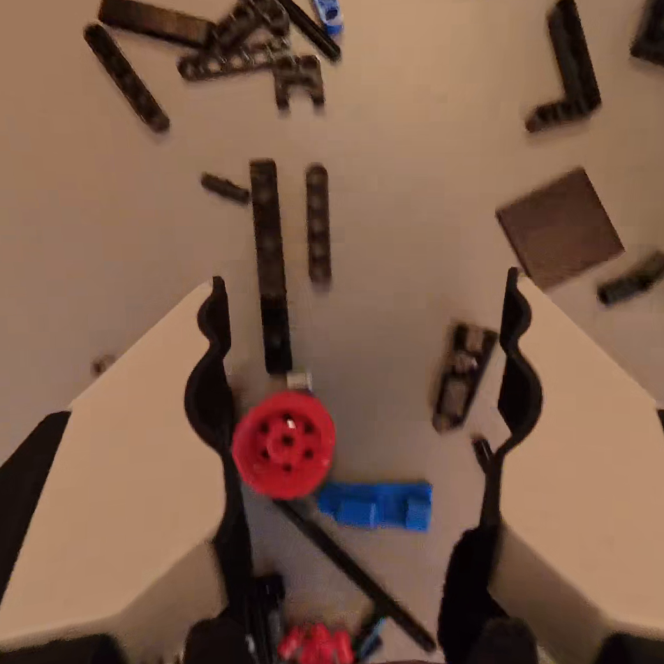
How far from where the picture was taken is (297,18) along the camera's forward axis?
0.187 metres

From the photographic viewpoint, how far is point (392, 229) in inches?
7.52

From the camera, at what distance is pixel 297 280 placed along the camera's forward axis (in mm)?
194

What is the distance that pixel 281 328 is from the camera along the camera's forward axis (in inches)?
7.34

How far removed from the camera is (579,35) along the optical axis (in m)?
0.176

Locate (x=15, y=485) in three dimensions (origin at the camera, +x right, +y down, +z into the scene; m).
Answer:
(-0.042, 0.021, 0.079)

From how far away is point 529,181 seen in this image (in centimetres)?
18.7

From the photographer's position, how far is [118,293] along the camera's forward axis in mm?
198

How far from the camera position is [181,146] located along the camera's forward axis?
196mm

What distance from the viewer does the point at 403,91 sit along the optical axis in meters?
0.190

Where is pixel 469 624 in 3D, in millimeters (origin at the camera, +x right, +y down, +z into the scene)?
(47, 98, 186)

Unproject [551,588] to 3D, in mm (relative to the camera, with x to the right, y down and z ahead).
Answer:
(26, 30, 65)
